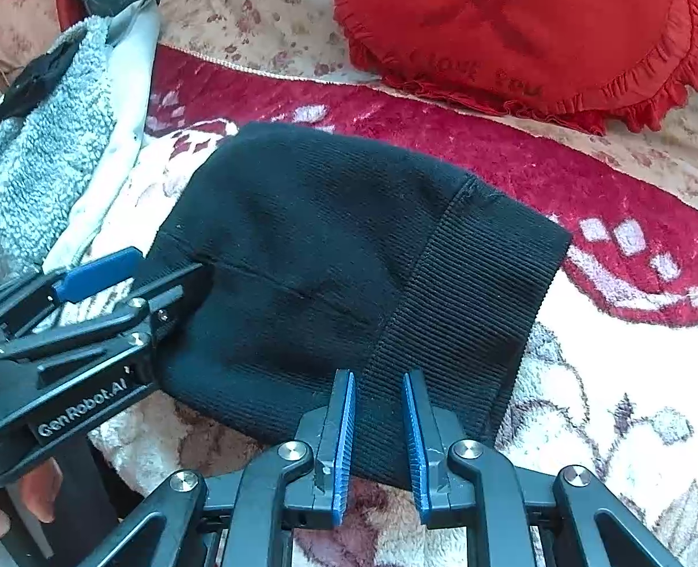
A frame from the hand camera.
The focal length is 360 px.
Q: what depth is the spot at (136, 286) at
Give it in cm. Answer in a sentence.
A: The depth is 16.8 centimeters.
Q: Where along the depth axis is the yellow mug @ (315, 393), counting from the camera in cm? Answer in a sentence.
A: I can't spot any yellow mug.
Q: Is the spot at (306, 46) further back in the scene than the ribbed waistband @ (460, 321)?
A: yes
